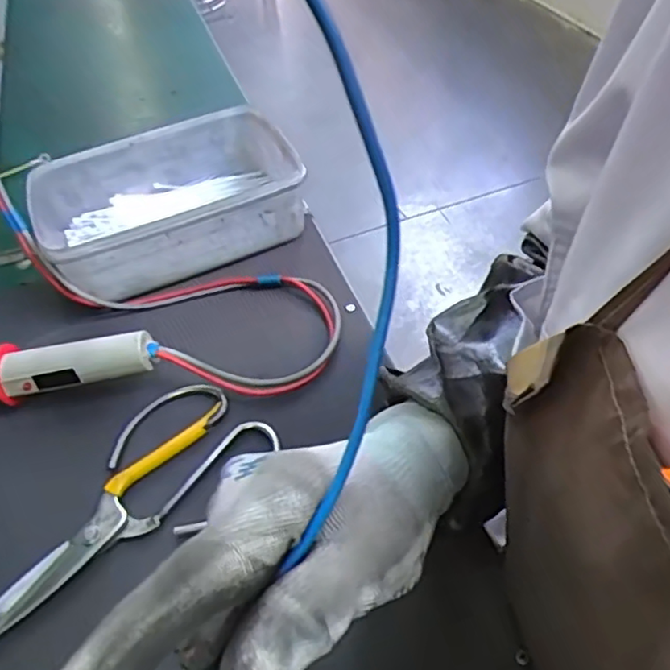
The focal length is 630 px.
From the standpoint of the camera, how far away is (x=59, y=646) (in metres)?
0.347

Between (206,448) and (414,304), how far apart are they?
1130mm

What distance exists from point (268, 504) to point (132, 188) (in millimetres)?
496

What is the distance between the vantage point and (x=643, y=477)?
0.177 metres

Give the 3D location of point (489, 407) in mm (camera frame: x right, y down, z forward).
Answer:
(72, 33, 292)

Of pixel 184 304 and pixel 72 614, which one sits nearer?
pixel 72 614

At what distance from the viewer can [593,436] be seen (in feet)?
0.669

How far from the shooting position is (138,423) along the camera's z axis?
44.3 centimetres

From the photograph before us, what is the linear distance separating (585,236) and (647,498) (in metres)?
0.101

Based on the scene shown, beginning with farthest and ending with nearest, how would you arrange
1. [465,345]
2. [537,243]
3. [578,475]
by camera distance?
1. [537,243]
2. [465,345]
3. [578,475]

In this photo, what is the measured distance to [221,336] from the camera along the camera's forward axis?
0.522 metres

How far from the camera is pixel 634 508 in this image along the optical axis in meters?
0.177

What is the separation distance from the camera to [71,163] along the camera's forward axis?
577 millimetres

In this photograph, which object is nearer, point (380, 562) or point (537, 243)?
point (380, 562)

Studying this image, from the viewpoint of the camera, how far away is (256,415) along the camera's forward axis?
436mm

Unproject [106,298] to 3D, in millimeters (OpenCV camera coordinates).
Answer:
(-189, -30, 520)

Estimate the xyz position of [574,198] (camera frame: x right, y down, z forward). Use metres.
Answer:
(0.100, -0.057, 0.262)

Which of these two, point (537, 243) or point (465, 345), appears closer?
point (465, 345)

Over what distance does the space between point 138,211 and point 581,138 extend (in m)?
0.466

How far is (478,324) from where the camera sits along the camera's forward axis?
342 millimetres

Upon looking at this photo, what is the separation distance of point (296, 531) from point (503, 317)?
0.614 ft

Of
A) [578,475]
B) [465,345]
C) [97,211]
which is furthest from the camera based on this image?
[97,211]

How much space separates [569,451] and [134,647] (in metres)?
0.147
